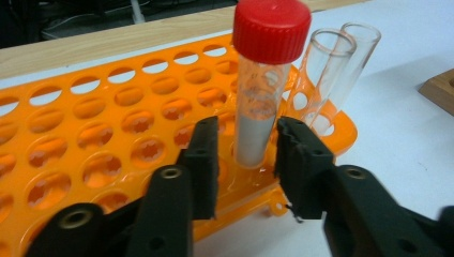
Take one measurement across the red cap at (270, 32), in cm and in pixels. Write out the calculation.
True size ~ 1.9 cm
Opposite edges: (233, 32), (306, 32)
Size in pixels = 306 - 233 = 73 px
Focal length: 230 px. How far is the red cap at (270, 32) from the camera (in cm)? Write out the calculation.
Distance = focal length * true size / size in pixels = 230 * 1.9 / 73 = 6.0 cm
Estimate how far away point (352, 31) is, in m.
0.094
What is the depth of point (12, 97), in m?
0.139
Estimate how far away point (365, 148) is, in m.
0.179
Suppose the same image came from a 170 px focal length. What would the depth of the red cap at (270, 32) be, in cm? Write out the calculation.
Distance = focal length * true size / size in pixels = 170 * 1.9 / 73 = 4.4 cm
